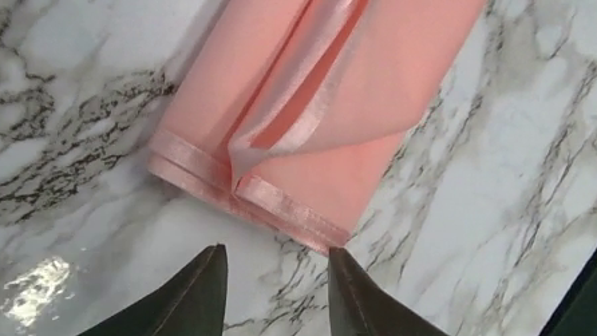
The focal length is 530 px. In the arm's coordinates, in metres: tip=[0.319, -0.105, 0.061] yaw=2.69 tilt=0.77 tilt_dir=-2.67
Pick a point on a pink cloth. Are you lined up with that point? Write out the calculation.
Pink cloth: pixel (329, 50)
Going straight down, the gripper lands at: (202, 205)
Gap right in the picture ≈ 0.041 m
Gap up in the picture ≈ 0.057 m
Picture right, in the arm's axes = (cos(yaw), sin(yaw)) = (cos(2.69), sin(2.69)) = (-0.900, 0.436)
Picture up, in the arm's axes = (-sin(yaw), cos(yaw)) = (-0.436, -0.900)
Move = gap right · picture right + gap up · picture up = 0.041 · (-0.900, 0.436) + 0.057 · (-0.436, -0.900) = (-0.062, -0.033) m
Goal = tip + move = (0.319, -0.105) + (-0.062, -0.033) = (0.257, -0.138) m
Length of the move = √((-0.062)² + (-0.033)²) = 0.070 m
Lined up (within 0.02 m)? 0.070 ≥ 0.02, so no
